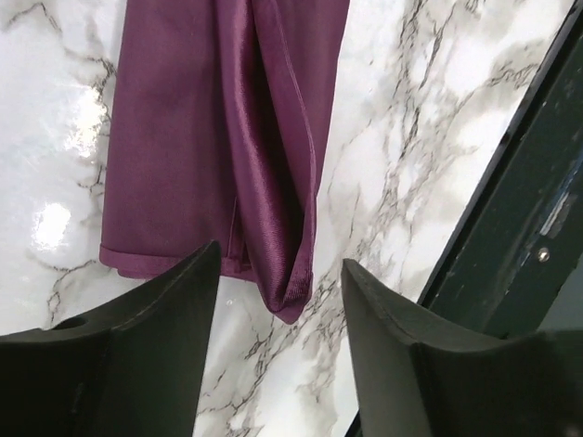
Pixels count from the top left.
**The point at (125, 245) nearer to the lens than the point at (256, 301)?**
yep

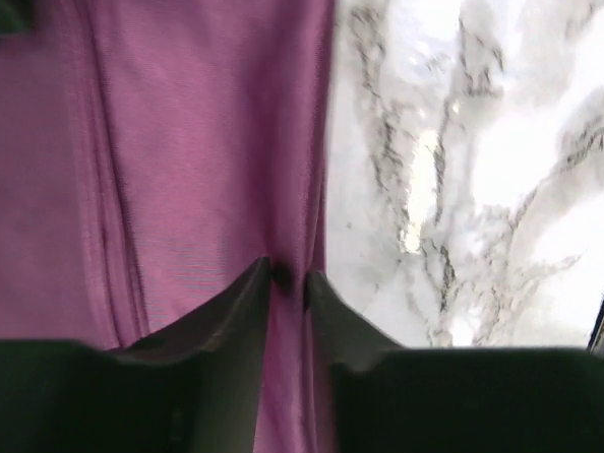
**The point at (477, 102) nearer to the lens than the point at (92, 316)?**
yep

